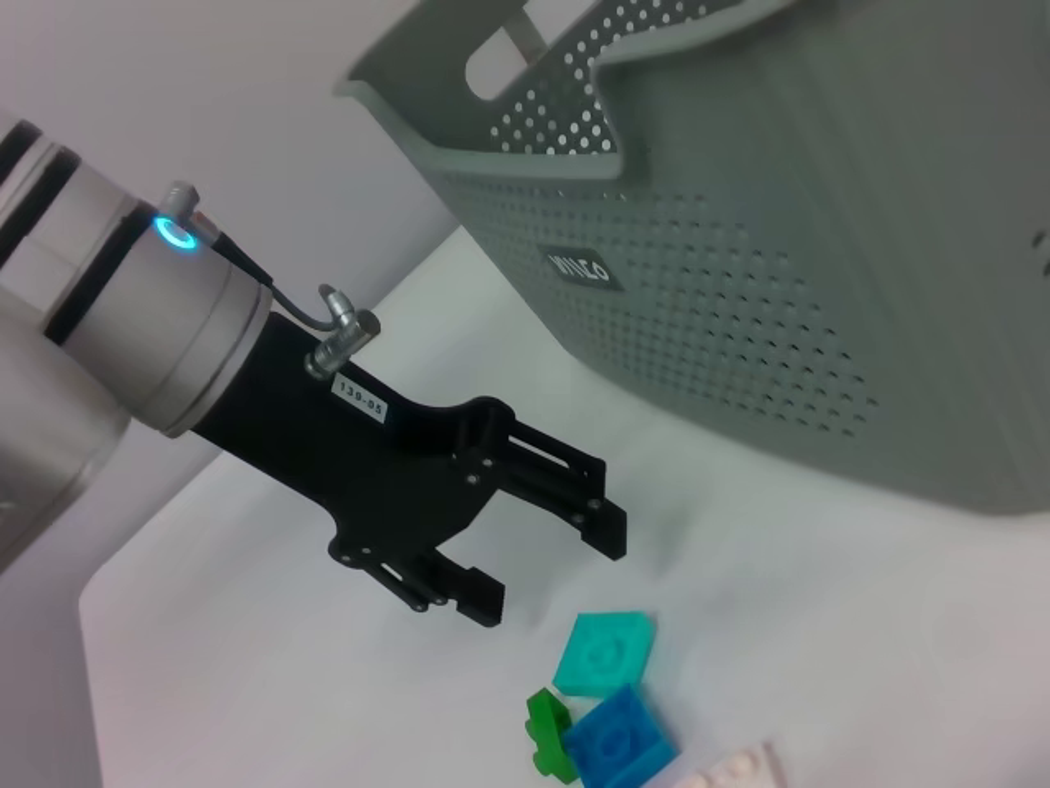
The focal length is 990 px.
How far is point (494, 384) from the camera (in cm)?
60.4
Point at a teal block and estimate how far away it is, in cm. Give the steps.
Location: (604, 650)
Endpoints: (593, 698), (616, 611)
Span in the image = √((616 - 593)² + (698 - 611)²) = 90 px
True span ≈ 3.5 cm
Depth = focal length · true span / span in the image = 990 · 3.5 / 90 = 38.5 cm
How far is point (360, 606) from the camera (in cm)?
52.1
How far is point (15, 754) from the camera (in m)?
0.810
